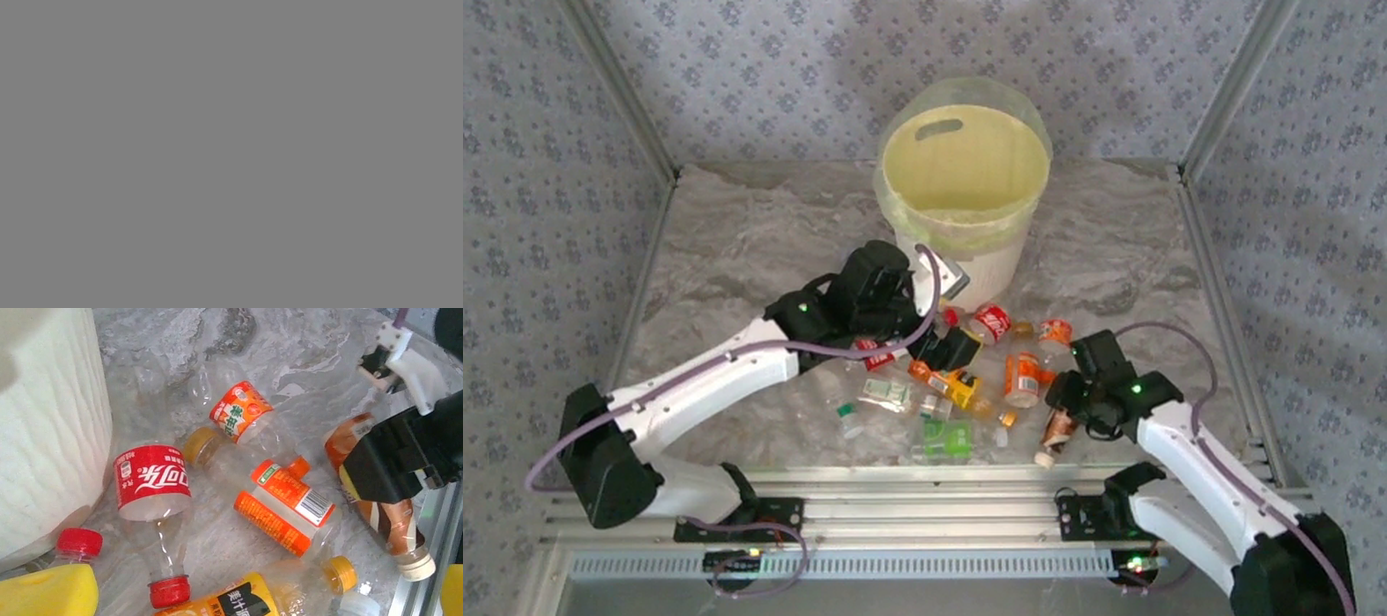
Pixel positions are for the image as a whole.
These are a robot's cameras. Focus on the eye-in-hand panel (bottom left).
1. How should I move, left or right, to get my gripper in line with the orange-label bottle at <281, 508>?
right
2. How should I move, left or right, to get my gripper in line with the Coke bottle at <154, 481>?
left
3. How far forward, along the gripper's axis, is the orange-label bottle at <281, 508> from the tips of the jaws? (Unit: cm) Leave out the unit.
17.7
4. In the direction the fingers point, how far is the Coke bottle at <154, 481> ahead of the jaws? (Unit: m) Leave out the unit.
0.172
